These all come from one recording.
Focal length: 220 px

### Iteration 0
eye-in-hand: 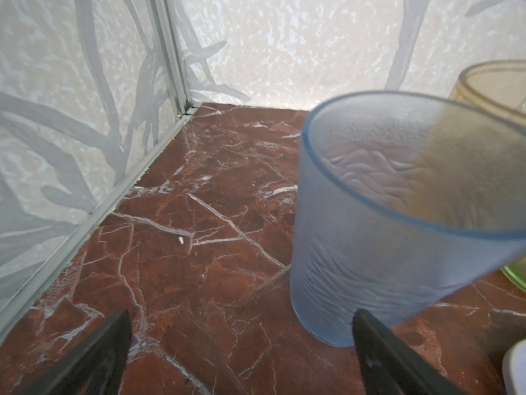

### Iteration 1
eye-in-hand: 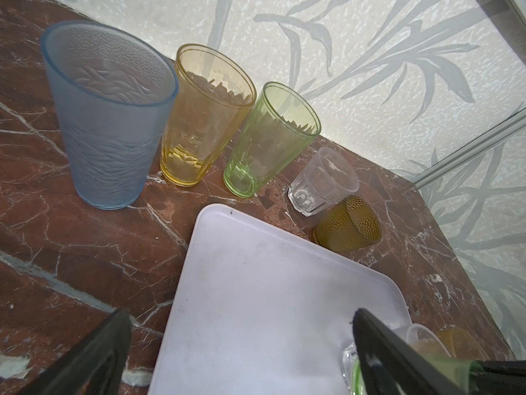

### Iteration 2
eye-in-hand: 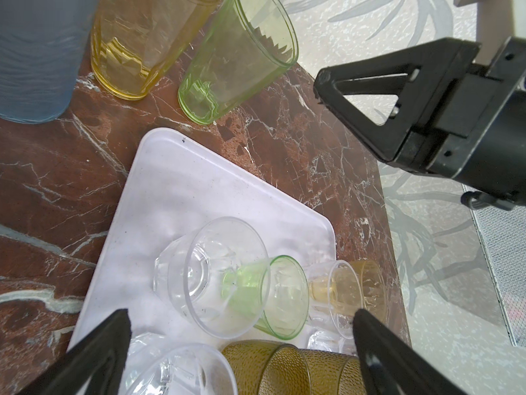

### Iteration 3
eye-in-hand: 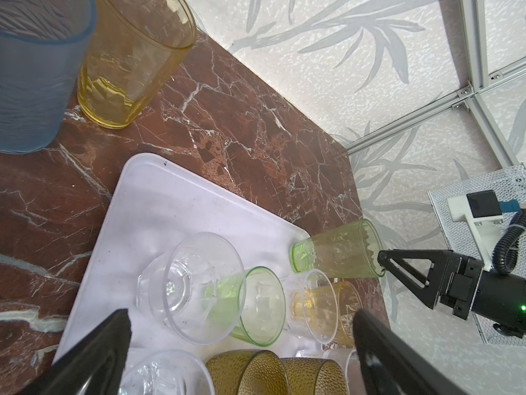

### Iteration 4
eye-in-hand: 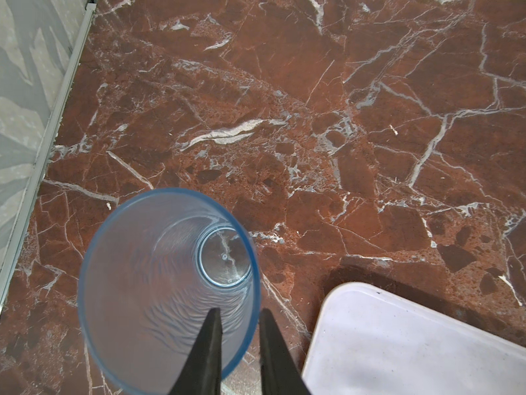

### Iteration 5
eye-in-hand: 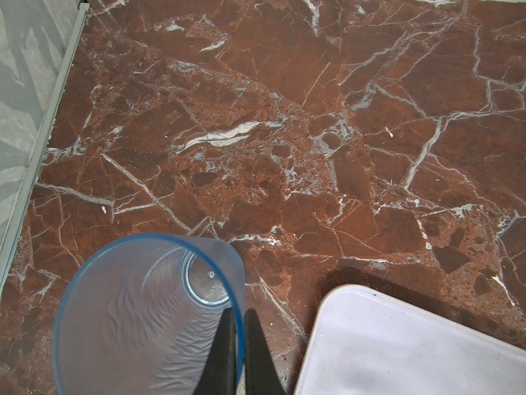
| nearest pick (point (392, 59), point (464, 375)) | point (464, 375) |
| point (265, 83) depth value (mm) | 258 |
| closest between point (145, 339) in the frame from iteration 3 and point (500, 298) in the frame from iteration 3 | point (145, 339) in the frame from iteration 3 |
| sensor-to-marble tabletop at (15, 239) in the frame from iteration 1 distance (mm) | 169 |
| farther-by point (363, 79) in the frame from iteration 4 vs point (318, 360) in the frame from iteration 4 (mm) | 44 |
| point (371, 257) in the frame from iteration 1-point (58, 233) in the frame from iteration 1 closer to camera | point (58, 233) in the frame from iteration 1 |
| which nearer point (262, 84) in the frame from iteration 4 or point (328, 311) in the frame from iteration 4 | point (328, 311) in the frame from iteration 4 |
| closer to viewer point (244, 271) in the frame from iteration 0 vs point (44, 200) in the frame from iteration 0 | point (244, 271) in the frame from iteration 0 |
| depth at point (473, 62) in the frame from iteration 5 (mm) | 256 |
